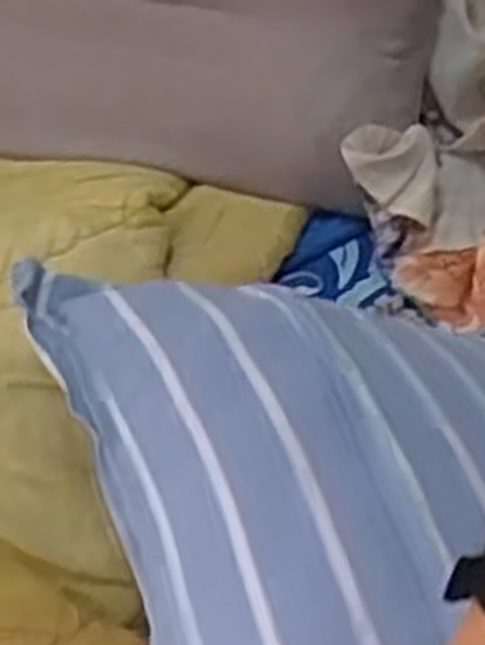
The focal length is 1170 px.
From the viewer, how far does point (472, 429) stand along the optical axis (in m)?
0.790

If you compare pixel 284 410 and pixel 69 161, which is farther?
pixel 69 161

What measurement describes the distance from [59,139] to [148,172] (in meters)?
0.085

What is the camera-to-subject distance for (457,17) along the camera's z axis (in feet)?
3.425

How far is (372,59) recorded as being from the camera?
102.0 cm

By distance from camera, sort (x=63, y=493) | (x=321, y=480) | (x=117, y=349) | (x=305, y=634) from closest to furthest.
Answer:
(x=305, y=634) < (x=321, y=480) < (x=117, y=349) < (x=63, y=493)

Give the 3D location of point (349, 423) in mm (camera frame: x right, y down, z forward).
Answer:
(57, 54, 627)

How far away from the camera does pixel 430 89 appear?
1.063 meters

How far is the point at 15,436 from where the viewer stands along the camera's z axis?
855 millimetres

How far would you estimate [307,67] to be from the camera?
3.356 feet

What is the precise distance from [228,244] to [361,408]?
417 mm

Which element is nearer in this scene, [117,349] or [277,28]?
[117,349]

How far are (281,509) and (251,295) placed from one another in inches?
8.20

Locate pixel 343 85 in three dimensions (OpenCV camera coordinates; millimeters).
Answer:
(89, -209, 1027)

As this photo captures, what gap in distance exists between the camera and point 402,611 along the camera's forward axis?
0.555 m

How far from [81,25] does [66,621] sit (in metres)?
0.530

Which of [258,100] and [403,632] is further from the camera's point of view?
[258,100]

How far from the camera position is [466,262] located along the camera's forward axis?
1.004 meters

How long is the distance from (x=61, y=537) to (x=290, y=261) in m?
0.351

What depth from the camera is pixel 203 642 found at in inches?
23.29

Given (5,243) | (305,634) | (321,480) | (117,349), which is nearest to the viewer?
(305,634)

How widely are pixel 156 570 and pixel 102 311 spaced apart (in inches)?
7.46

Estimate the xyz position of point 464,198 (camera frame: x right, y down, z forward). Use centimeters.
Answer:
(20.4, -11.4, 107.6)
